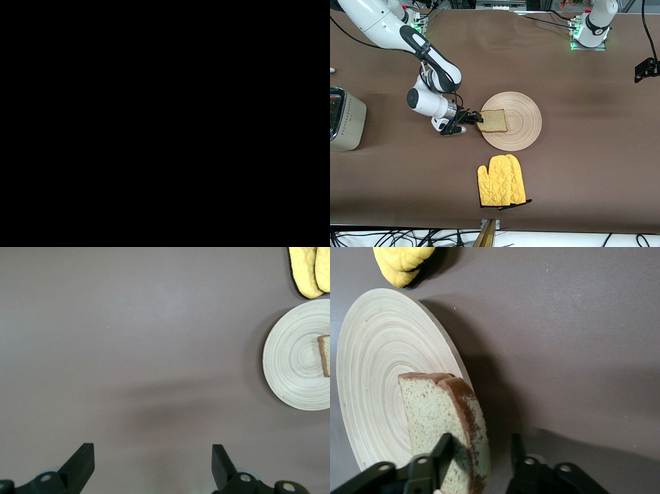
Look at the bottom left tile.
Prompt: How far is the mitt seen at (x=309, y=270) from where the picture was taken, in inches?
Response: 20.0 in

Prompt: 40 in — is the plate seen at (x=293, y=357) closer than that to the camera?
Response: Yes

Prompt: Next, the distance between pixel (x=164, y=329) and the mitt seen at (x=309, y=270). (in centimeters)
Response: 40.2 cm

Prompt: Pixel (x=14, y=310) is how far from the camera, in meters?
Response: 0.547 m

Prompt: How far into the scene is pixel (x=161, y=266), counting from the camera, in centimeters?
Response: 52.4 cm

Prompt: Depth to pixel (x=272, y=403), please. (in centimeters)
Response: 58.7 cm

